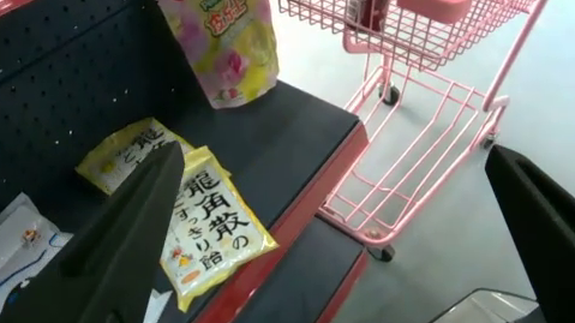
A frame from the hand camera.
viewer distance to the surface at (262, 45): 642 millimeters
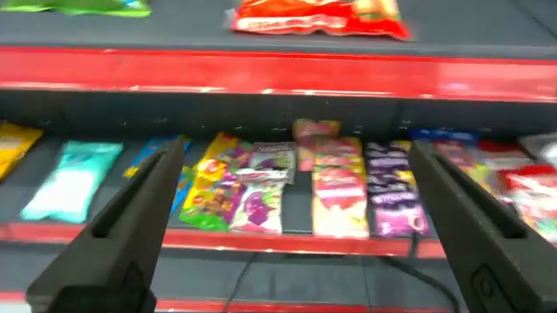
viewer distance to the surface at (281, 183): 649 millimeters
